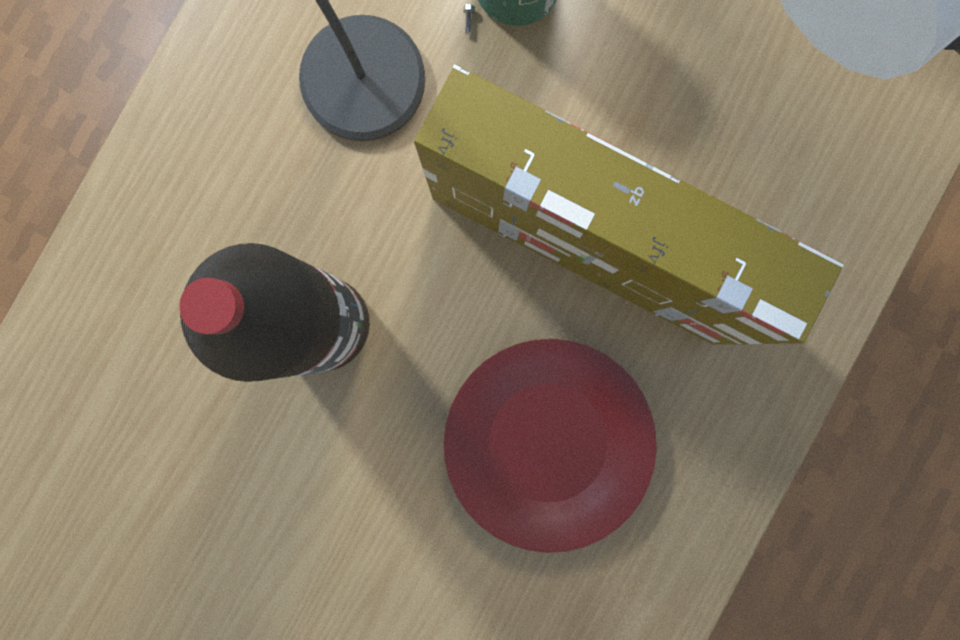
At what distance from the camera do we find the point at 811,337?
0.741m

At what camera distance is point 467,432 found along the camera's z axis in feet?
2.379

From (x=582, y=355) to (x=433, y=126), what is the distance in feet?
0.901

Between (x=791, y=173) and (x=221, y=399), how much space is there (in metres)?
0.565

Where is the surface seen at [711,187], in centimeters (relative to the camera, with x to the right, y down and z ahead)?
(21.4, -12.3, 74.6)

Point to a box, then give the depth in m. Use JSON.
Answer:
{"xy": [618, 219], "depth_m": 0.533}

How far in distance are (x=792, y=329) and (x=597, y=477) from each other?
26.3 cm

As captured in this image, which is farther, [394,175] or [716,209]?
[394,175]

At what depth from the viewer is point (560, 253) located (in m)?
0.676

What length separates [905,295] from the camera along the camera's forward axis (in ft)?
5.089

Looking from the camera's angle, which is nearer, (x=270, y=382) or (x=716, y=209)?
(x=716, y=209)

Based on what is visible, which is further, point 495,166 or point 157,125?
point 157,125

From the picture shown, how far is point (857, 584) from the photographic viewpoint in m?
1.532

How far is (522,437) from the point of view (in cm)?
73.4

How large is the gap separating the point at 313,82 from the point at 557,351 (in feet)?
1.079

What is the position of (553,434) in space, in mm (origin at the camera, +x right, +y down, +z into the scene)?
(67, 104, 734)

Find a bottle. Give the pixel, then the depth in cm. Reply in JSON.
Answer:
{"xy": [270, 315], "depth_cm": 47.1}

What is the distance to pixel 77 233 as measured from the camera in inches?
29.34

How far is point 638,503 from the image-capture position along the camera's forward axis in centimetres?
71.4
